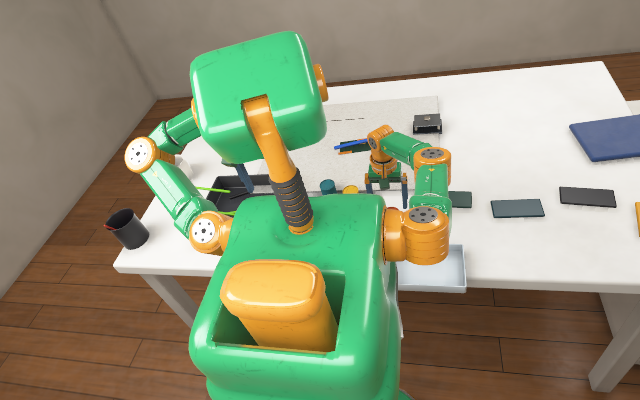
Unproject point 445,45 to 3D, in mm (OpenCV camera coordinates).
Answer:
(920, -1133, 2934)

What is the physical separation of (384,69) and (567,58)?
1291 millimetres

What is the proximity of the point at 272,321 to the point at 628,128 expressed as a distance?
1285 millimetres

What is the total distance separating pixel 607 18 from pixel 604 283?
2501mm

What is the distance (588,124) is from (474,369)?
982 mm

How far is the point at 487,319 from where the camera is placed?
66.58 inches

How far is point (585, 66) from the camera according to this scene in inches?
59.09

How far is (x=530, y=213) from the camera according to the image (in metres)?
1.09

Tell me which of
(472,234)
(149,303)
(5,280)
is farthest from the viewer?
(5,280)

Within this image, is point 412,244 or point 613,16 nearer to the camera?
point 412,244

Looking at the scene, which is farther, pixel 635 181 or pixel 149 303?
pixel 149 303

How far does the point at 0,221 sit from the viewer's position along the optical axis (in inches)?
94.38

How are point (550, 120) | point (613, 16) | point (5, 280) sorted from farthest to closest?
point (613, 16) → point (5, 280) → point (550, 120)

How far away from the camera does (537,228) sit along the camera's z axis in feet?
3.49

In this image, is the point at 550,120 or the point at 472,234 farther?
the point at 550,120

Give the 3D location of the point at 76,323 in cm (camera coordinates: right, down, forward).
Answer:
(-130.3, 66.1, 214.2)

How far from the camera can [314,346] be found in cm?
53.9

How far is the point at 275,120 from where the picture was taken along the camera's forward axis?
45.4 centimetres

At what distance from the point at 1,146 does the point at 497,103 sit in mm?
2736

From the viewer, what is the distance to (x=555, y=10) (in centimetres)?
263.8

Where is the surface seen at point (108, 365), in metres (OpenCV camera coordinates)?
(-1.017, 0.796, 1.925)

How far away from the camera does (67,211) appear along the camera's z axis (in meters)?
2.84

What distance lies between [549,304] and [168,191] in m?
1.62
